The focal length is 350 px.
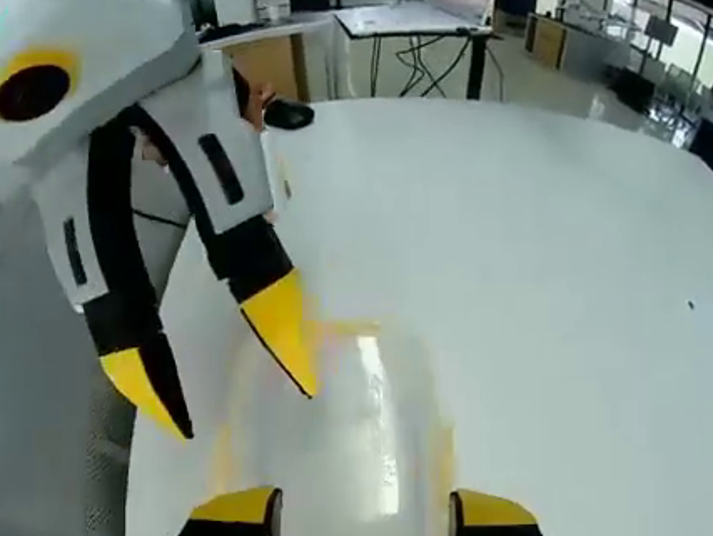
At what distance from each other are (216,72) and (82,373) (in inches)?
10.92

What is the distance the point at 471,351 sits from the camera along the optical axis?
0.26 m

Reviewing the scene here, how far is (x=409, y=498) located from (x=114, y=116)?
253mm

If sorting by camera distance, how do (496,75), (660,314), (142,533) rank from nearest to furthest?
1. (142,533)
2. (660,314)
3. (496,75)

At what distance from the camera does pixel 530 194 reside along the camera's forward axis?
397mm

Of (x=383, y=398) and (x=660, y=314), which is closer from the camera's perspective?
(x=383, y=398)

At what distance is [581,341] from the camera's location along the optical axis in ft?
0.85

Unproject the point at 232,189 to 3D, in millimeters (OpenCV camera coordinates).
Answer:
(-37, -25, 102)

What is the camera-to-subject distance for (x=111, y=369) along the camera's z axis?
114mm

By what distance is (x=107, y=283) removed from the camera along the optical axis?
11.0 centimetres

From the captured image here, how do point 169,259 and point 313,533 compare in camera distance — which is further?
point 169,259

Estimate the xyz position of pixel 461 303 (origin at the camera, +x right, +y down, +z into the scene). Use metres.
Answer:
(0.090, 0.029, 0.290)

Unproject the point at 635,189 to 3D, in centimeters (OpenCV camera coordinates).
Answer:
(44.4, -14.7, 42.9)

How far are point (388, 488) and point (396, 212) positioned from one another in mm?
268

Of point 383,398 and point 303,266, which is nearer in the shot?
point 383,398

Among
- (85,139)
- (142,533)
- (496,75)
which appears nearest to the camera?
(85,139)

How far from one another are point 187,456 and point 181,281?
176 millimetres

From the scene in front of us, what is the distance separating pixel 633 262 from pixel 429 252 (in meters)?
0.26

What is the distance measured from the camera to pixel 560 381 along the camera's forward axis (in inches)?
9.31

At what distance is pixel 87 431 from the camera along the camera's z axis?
204 millimetres

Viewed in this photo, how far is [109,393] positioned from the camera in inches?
9.56

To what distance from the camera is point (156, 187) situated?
367 mm

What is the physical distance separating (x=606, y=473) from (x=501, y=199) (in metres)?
0.31
